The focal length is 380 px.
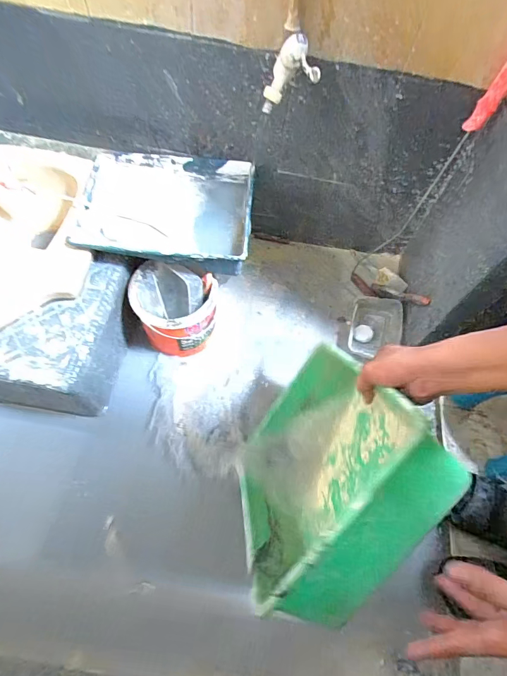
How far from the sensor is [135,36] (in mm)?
730

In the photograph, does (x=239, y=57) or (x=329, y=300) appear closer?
(x=239, y=57)

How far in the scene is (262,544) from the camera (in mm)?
539

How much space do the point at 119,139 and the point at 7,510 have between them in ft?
3.111

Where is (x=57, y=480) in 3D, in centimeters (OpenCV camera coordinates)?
(-50.8, 37.0, 97.8)

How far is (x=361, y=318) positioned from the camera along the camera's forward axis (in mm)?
1031

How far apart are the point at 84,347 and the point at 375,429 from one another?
562 millimetres

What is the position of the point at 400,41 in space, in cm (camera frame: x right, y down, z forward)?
(27.2, -54.9, 69.6)

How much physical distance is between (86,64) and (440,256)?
0.875 meters

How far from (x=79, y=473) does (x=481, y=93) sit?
126.4 centimetres

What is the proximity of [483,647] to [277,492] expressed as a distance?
0.388 metres

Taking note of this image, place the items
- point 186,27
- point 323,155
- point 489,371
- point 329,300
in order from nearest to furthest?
point 489,371
point 186,27
point 323,155
point 329,300

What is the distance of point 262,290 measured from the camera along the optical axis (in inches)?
41.32

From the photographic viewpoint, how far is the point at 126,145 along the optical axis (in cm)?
94.7

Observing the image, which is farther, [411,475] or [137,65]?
[137,65]

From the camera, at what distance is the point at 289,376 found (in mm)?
1029

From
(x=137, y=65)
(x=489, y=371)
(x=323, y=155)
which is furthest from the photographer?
(x=323, y=155)

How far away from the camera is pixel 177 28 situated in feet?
2.307

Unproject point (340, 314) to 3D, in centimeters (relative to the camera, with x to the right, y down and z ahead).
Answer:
(23.8, -6.5, 103.1)

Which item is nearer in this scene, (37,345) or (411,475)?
(411,475)

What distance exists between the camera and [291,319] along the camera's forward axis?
101.4 centimetres

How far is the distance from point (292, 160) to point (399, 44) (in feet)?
0.970

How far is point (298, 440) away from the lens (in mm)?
743
